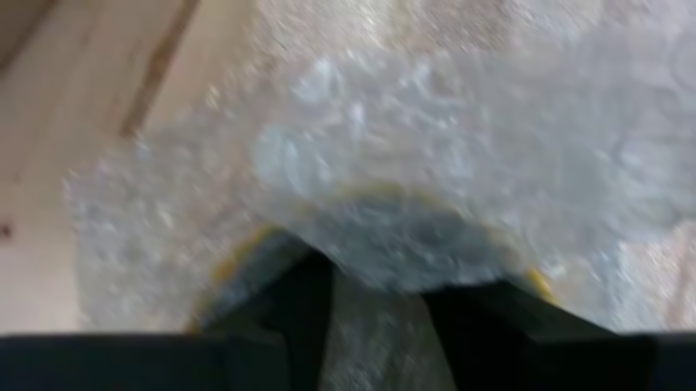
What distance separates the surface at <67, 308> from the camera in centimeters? 16.1 centimetres
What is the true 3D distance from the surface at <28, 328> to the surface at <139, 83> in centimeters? 12.6 centimetres
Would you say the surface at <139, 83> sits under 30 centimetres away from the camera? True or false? true
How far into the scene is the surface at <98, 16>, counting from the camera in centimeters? 18.2 centimetres
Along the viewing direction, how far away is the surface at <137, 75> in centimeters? 18.0 centimetres
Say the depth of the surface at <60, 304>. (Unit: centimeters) 16.1 centimetres
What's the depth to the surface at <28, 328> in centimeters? 15.9 centimetres
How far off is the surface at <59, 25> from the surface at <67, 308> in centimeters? 14.3 centimetres
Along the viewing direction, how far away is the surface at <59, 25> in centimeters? 18.0 centimetres
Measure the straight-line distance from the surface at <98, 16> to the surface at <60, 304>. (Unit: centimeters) 14.7 centimetres
